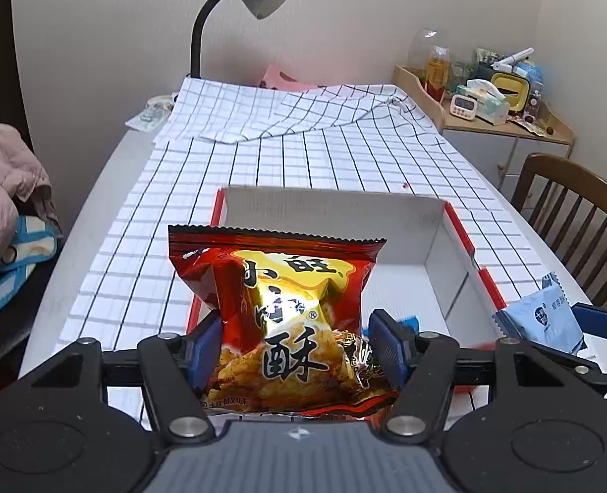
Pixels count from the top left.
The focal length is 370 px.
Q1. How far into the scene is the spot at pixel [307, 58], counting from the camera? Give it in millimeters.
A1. 1029

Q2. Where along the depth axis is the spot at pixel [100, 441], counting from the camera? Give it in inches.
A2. 2.0

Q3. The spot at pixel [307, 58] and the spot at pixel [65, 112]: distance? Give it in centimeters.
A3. 80.2

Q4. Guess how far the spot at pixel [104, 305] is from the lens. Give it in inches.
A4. 15.2

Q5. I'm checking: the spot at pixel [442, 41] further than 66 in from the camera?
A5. No.

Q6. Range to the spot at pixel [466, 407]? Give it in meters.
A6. 0.330

